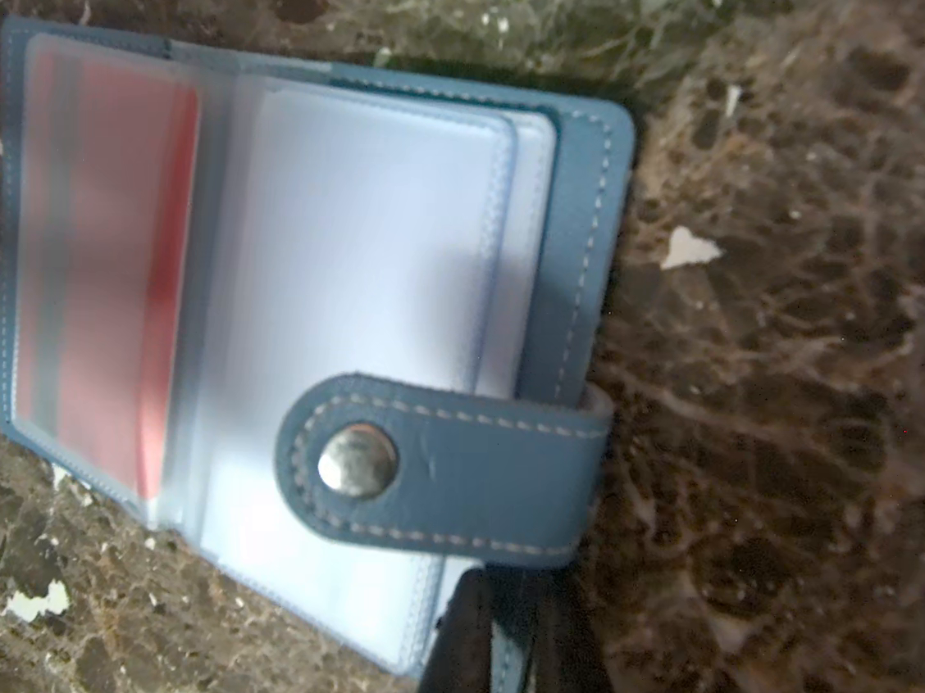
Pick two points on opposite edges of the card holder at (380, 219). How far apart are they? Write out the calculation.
True span ≈ 10.6 cm
Opposite edges: (254, 588), (329, 64)
Span in pixels = √((329 - 254)² + (588 - 64)²) = 529 px
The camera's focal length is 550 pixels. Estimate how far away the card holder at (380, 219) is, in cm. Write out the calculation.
Depth = focal length × true span / span in pixels = 550 × 10.6 / 529 = 11.0 cm
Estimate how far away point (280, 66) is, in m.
0.12
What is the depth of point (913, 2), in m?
0.07
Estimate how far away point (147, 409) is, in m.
0.13
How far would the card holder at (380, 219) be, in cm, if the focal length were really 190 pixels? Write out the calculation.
Depth = focal length × true span / span in pixels = 190 × 10.6 / 529 = 3.8 cm
